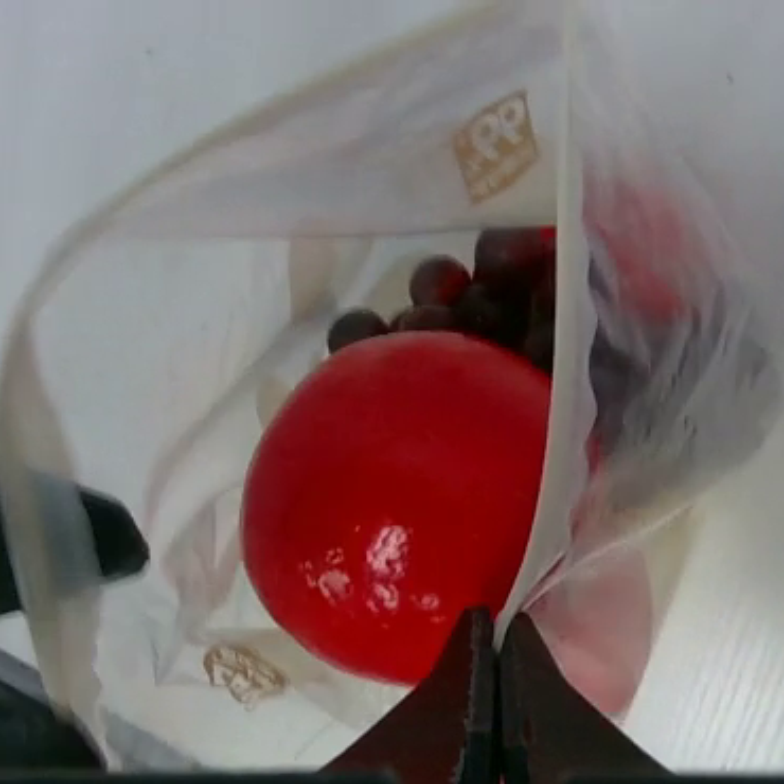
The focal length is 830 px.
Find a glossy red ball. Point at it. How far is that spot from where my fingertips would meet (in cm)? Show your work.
Where the fingertips would meet: pixel (496, 626), depth: about 14.9 cm
Glossy red ball: pixel (386, 505), depth: about 16.4 cm
Ahead = object depth - fingertip depth = 16.4 - 14.9 = 1.5 cm
Right of the fingertips: about -2.2 cm
Down from the fingertips: about -2.2 cm
Straight-line distance = sqrt(ahead^2 + right^2 + down^2) = sqrt(1.5^2 + (-2.2)^2 + (-2.2)^2) = 3.5 cm
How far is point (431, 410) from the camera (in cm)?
17.1
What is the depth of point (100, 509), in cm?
14.1
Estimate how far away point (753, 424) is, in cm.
31.5
